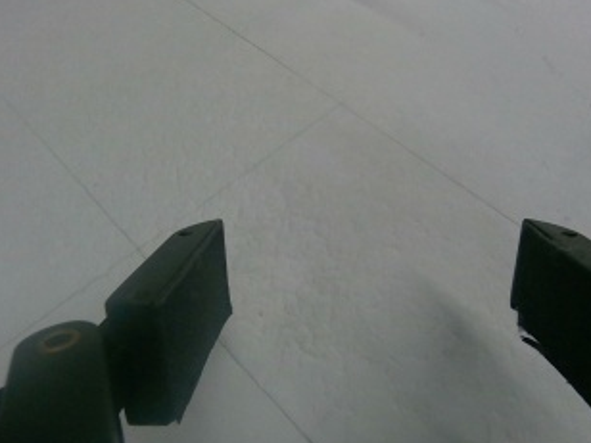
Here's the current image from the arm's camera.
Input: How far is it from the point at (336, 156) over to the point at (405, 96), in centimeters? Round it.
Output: approx. 4 cm
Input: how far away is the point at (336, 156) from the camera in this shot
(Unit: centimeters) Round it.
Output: approx. 16 cm
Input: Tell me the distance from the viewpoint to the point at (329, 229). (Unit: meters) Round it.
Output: approx. 0.14 m
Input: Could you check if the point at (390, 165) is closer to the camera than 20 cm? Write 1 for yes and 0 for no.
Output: 1
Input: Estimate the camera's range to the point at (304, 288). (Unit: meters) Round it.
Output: approx. 0.13 m
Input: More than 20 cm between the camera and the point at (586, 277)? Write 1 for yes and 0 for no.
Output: 0
